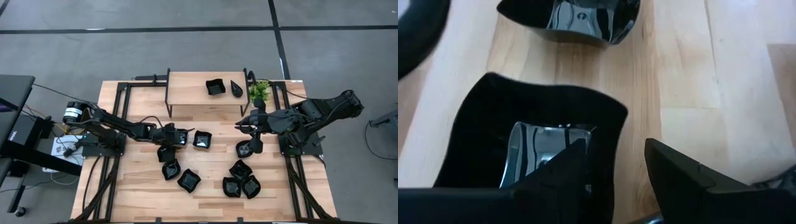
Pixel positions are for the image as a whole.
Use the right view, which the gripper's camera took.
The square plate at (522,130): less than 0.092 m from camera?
no
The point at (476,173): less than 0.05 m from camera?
no
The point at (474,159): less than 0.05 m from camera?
no
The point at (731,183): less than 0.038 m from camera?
no
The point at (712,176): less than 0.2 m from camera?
yes
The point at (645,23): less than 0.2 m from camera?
yes
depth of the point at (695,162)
0.077 m
